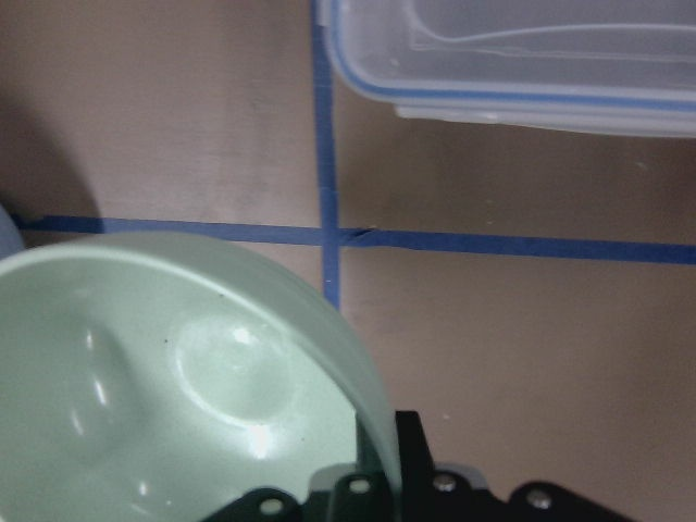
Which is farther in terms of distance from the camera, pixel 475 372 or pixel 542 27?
pixel 475 372

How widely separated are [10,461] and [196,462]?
0.06 metres

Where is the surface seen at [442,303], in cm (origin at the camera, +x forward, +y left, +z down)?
(27.4, -5.0, 2.3)

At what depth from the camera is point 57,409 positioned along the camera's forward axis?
0.17 m

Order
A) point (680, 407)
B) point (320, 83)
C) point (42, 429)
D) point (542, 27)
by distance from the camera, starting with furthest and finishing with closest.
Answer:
point (680, 407) → point (320, 83) → point (542, 27) → point (42, 429)

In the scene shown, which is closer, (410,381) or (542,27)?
(542,27)

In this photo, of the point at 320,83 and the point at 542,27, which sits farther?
the point at 320,83

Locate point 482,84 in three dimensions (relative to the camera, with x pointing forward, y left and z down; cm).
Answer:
(16.3, -4.2, -5.7)

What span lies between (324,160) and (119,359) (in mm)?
140

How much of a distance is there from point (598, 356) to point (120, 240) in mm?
240

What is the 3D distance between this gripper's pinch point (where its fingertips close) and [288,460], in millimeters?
40

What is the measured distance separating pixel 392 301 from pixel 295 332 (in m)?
0.16

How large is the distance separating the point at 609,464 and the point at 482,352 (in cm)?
10.1

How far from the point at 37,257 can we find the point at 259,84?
0.16 metres

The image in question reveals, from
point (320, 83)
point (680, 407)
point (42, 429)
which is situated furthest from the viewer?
point (680, 407)

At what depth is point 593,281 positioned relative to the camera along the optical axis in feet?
0.83

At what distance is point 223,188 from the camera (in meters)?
0.28

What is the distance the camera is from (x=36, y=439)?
16.4 centimetres

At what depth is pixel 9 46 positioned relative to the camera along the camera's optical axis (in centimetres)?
27.0

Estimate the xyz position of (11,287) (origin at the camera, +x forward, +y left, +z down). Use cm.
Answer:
(13.5, 9.1, 0.7)

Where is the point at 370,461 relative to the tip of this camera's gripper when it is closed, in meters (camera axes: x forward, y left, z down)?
(-0.033, 0.007, -0.007)

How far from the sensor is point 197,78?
257 mm

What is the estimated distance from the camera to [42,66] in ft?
0.89

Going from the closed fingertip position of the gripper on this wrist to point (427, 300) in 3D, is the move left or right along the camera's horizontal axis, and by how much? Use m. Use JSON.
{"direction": "right", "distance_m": 0.030}

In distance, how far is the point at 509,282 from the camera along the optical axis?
0.26m

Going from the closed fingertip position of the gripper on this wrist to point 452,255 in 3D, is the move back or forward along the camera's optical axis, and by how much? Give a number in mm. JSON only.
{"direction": "forward", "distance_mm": 104}

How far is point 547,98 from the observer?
0.523 ft
